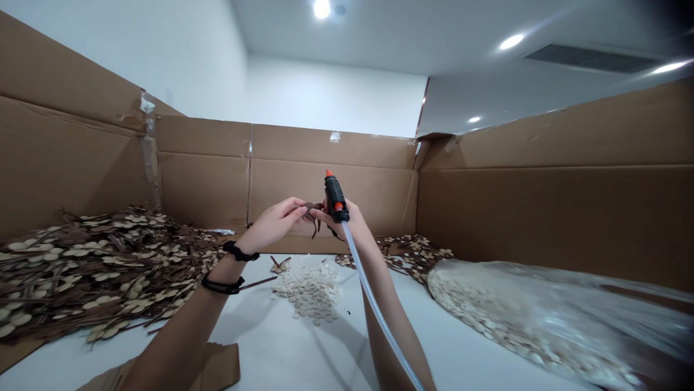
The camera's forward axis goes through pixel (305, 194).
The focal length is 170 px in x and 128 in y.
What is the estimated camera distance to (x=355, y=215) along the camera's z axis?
263 millimetres

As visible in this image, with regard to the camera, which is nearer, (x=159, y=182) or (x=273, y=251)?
(x=273, y=251)

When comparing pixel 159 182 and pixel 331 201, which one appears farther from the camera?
pixel 159 182

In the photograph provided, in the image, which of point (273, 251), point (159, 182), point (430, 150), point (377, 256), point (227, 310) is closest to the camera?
point (377, 256)

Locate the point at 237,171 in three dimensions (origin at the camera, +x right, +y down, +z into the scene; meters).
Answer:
(-0.282, -0.124, 0.701)

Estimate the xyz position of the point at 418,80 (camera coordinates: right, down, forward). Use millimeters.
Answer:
(1186, -1589, 1789)

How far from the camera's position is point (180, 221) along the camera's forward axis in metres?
0.72

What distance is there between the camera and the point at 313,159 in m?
0.72

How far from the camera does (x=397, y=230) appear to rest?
83.2cm

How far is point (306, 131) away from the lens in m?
0.68

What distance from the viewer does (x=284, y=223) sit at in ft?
0.82

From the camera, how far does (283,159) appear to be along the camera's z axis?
2.320ft

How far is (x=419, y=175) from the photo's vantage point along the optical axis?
30.38 inches

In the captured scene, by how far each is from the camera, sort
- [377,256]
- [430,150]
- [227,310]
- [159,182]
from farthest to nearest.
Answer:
[430,150]
[159,182]
[227,310]
[377,256]

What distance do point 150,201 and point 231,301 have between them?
586 mm

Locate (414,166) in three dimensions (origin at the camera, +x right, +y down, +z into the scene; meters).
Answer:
(0.487, -0.164, 0.761)

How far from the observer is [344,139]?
0.71 metres

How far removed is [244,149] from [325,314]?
713mm

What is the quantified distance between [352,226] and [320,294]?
0.30m

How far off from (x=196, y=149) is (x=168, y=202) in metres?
0.31

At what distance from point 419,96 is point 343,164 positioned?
2.03m

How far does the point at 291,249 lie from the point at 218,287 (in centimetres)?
41.9
